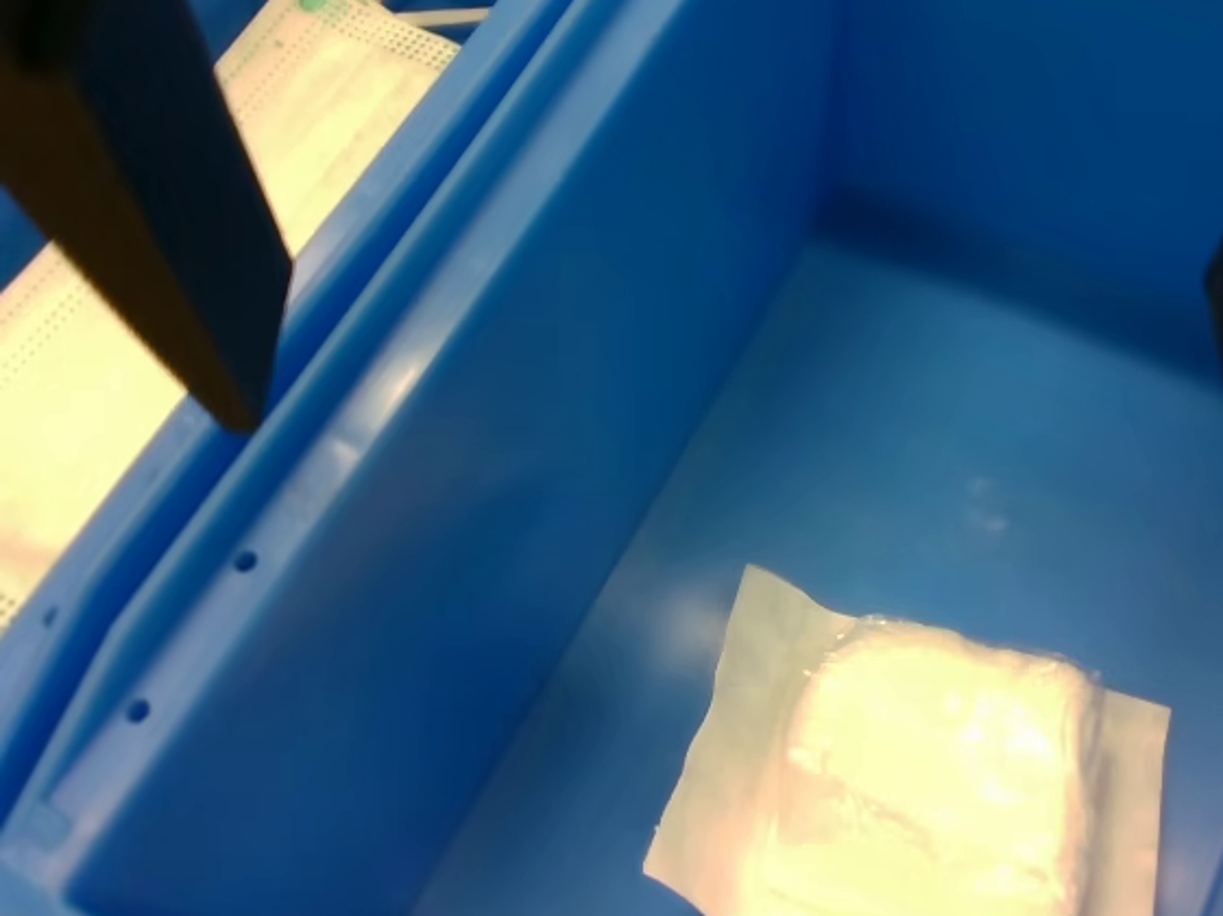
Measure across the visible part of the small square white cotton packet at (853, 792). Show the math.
Real size ≈ 8.8 cm
Opposite edges: (691, 743), (1154, 885)
Size in the image = √((1154 − 691)² + (885 − 743)²) = 484 px
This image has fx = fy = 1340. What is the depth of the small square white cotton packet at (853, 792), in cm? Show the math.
Distance from the camera = focal length × real size / size in the image = 1340 × 8.8 / 484 = 24.4 cm
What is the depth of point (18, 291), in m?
0.30
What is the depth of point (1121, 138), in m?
0.26
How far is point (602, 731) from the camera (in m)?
0.27
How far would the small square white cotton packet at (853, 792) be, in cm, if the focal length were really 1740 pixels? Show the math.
Distance from the camera = focal length × real size / size in the image = 1740 × 8.8 / 484 = 31.6 cm
